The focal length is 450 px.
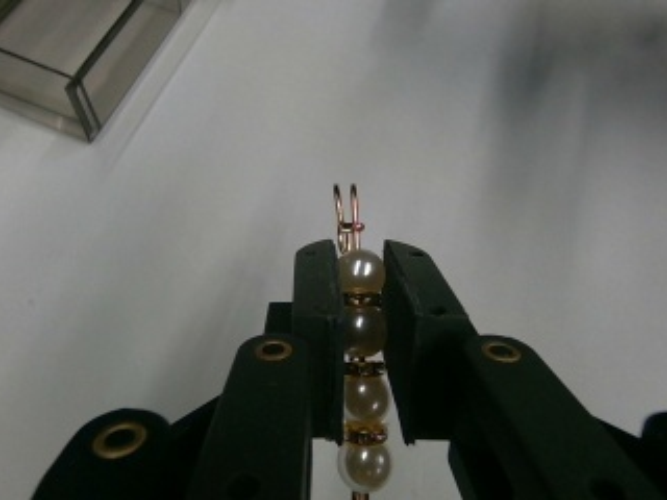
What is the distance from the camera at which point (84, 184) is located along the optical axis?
0.169 metres

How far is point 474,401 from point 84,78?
0.528 feet

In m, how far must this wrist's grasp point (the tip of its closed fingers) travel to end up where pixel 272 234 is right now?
0.069

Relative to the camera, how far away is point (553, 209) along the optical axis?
0.202 m

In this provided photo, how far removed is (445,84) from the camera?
0.220m

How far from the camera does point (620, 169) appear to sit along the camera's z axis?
0.712ft

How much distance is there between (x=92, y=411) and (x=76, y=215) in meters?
0.071

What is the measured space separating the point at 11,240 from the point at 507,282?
18.8 cm

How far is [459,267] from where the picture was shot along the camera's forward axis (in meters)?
0.183

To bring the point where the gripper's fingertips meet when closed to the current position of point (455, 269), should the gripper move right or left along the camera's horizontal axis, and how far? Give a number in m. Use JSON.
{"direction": "right", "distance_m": 0.043}

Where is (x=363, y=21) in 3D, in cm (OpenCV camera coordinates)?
(1.5, -11.4, 22.7)

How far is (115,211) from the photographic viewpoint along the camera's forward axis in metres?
0.168

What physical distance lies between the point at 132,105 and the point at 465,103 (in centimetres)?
15.1

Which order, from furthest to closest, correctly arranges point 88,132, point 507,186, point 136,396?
point 507,186
point 88,132
point 136,396

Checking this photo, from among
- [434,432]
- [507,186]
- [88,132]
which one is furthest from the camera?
[507,186]

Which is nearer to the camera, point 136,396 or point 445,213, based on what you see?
point 136,396

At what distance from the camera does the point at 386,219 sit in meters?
0.186

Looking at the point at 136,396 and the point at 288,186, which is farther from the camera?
the point at 288,186

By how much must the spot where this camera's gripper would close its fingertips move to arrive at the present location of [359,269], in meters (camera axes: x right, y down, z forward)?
(-0.001, -0.003, -0.019)

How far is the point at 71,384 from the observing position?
143 mm

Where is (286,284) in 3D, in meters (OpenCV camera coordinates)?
(-0.018, 0.013, 0.168)

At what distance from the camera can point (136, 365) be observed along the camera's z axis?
5.85 inches

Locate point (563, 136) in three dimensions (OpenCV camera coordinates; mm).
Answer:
(110, -54, 219)

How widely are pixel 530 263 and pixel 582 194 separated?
1.88 inches

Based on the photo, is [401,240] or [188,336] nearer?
[188,336]

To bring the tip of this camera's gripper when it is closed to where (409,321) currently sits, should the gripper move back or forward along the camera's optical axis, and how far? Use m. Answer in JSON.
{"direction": "back", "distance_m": 0.035}

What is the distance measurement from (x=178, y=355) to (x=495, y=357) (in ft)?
0.375
